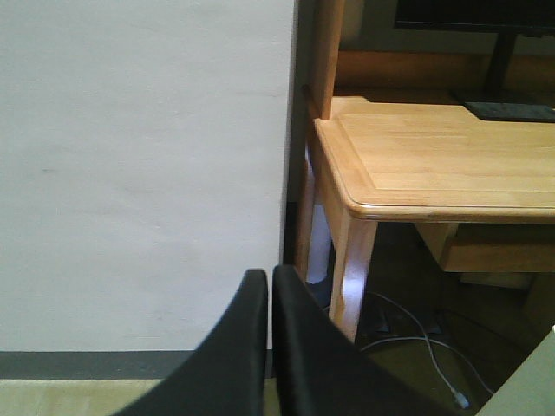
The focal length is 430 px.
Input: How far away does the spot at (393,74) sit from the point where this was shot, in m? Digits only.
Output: 0.974
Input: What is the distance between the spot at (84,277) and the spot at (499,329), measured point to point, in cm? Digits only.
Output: 122.7
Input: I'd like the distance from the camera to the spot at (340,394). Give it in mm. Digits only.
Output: 62
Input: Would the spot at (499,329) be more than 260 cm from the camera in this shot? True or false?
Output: False.
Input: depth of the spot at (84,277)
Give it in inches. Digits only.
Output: 37.5
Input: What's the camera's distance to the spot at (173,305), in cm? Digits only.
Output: 100.9
